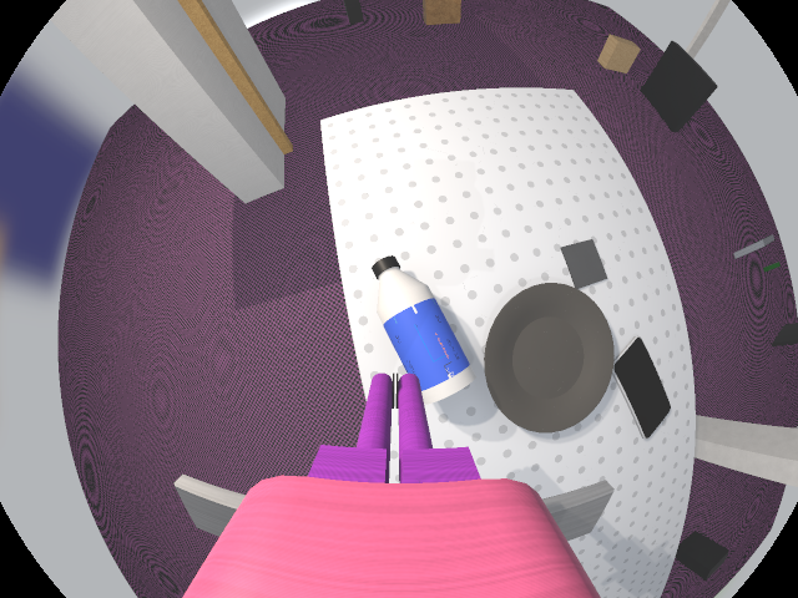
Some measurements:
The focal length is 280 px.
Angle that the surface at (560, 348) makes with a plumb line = 90 deg
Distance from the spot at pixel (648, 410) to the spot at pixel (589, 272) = 9.0 in
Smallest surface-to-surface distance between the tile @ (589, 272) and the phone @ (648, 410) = 3.7 in
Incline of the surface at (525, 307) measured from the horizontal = 27 deg
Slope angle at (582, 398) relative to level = 27 deg
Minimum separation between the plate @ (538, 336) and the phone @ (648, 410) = 0.7 in
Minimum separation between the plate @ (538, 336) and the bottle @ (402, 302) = 0.5 in
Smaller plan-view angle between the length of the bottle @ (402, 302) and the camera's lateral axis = 63 deg
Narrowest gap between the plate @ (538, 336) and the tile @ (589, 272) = 0.8 in
